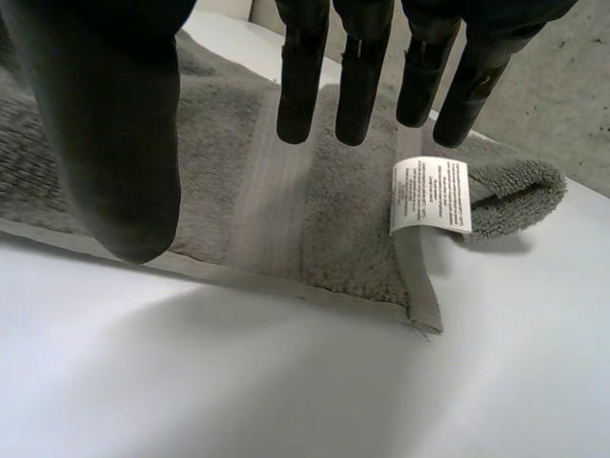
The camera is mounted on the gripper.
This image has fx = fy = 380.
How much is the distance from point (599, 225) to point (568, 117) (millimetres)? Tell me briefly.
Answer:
Point (599, 225) and point (568, 117) are 187 millimeters apart.
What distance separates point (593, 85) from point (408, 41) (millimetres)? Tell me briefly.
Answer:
distance from point (593, 85) to point (408, 41) is roughly 297 millimeters
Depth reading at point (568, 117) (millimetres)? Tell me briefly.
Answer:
Point (568, 117) is at a depth of 531 millimeters.
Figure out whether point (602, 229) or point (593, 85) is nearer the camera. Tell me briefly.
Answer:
For point (593, 85) versus point (602, 229), closer to the camera is point (602, 229).
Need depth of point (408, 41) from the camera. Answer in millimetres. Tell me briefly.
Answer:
The depth of point (408, 41) is 669 millimeters.
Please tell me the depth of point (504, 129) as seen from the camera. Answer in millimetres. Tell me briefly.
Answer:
In this image, the depth of point (504, 129) is roughly 590 millimeters.
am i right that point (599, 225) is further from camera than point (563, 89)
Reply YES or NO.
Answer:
NO
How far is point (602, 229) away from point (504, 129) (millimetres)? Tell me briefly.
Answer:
The segment joining point (602, 229) and point (504, 129) has a length of 230 millimeters.
